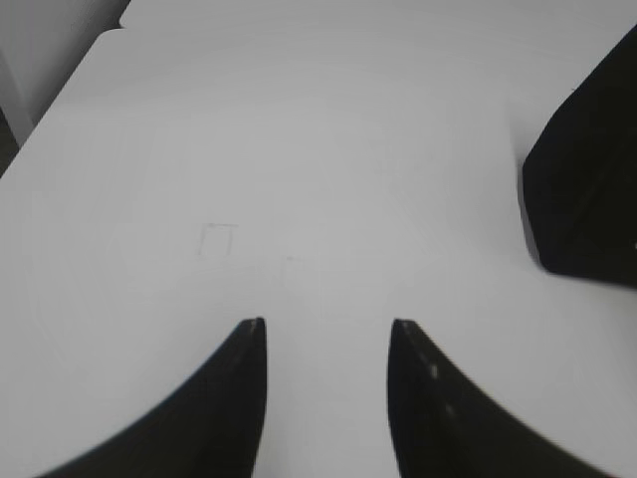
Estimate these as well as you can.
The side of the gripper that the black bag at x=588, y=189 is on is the right.
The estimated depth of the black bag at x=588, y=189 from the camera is 0.31 m.
